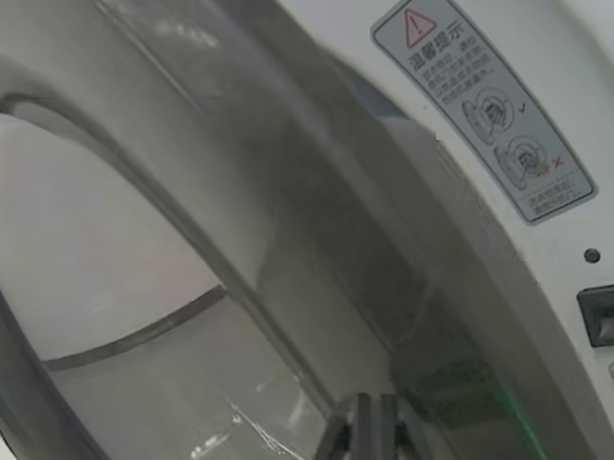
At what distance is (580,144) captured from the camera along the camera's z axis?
0.167 meters

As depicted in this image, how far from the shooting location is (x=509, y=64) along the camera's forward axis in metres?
0.170

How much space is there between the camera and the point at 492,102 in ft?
0.585

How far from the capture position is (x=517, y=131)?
177 millimetres

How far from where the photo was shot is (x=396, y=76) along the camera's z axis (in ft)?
0.625

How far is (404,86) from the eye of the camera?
0.190 meters

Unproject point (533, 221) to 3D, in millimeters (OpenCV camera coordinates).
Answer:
(69, -3, 184)

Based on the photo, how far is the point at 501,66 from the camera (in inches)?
6.76

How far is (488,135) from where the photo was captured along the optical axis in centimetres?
18.3

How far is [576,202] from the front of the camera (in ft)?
0.572
